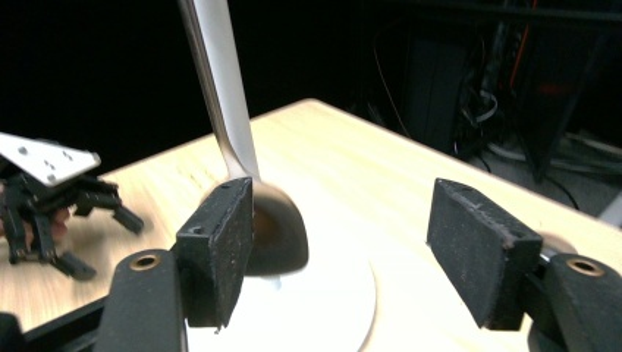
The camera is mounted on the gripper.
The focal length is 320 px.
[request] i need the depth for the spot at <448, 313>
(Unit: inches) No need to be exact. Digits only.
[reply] 12
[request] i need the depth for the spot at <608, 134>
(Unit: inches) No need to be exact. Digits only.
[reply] 65
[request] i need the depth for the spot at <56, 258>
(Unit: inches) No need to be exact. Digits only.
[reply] 13
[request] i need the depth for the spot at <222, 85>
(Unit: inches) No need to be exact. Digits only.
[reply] 8
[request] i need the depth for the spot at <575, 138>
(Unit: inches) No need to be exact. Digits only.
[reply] 66
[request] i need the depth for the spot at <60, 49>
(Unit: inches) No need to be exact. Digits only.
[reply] 33
